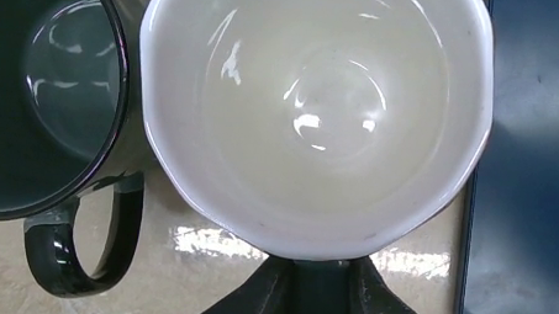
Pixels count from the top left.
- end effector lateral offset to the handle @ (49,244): left: 8.7 cm
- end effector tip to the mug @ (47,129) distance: 15.1 cm
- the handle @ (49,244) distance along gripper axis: 0.5 cm
